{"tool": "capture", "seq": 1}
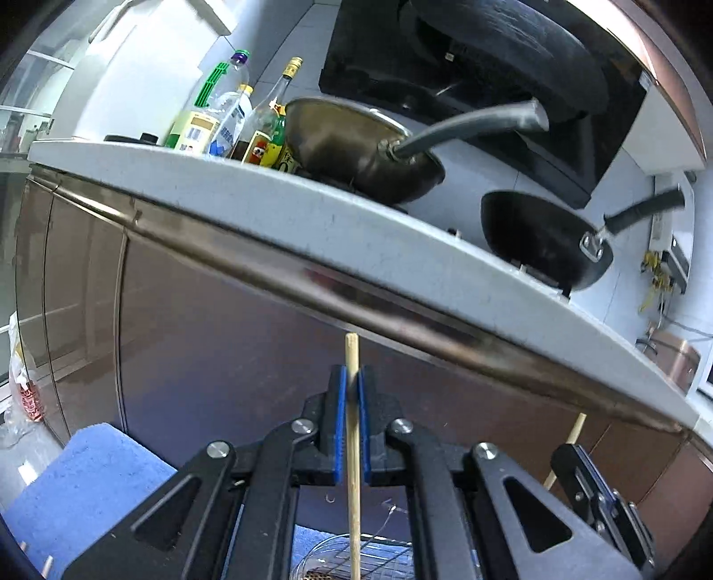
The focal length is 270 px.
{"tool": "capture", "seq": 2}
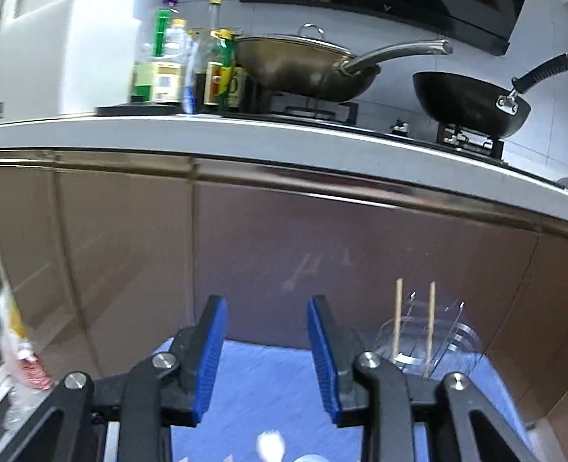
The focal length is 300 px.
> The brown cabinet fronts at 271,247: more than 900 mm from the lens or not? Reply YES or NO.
NO
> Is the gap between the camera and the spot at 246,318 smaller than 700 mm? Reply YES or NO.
YES
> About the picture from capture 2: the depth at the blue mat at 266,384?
396 mm
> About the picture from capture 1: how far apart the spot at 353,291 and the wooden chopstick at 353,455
102 mm
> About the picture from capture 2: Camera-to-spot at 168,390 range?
65 mm
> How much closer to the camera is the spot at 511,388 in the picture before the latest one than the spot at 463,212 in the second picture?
182 mm
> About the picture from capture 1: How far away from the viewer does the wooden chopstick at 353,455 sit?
125 mm
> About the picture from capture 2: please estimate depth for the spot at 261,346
467 mm
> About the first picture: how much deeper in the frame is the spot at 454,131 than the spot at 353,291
67 mm
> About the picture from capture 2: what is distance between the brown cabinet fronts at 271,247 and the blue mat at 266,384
200 mm
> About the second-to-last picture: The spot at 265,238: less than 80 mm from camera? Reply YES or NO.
NO
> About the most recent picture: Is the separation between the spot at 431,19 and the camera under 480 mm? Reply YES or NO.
NO
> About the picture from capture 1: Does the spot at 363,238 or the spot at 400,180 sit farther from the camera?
the spot at 400,180
